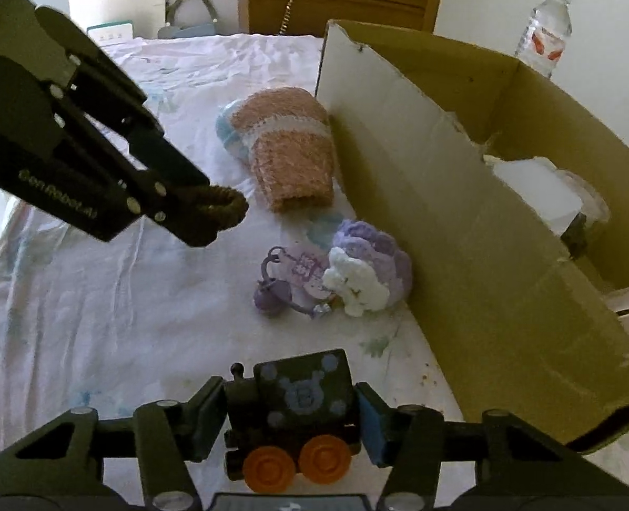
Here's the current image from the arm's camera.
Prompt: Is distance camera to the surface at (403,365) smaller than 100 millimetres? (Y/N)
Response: N

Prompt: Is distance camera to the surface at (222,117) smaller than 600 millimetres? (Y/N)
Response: Y

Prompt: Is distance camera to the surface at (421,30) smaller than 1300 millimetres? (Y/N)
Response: Y

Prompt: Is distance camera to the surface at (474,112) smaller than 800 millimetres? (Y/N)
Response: Y

